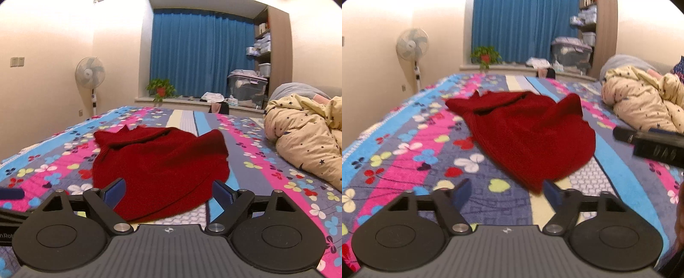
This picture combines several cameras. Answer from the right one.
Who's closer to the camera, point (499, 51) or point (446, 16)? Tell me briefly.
It looks like point (446, 16) is nearer.
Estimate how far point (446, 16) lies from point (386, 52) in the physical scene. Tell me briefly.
Around 0.88 m.
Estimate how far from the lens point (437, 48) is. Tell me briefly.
Maybe 1.64 m.
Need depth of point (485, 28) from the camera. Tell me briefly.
It's roughly 2.09 m from the lens.
